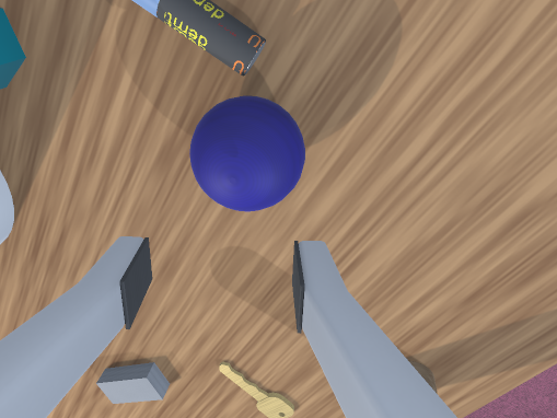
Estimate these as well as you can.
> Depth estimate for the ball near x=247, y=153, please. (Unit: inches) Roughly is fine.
Looks like 5 inches.
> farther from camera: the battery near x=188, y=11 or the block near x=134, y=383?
The more distant is the block.
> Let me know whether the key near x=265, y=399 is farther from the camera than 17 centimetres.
Yep.
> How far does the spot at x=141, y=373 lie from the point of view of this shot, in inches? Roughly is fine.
10 inches.
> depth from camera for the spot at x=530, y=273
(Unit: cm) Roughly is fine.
Depth: 17 centimetres.
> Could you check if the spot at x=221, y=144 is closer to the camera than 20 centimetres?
Yep.
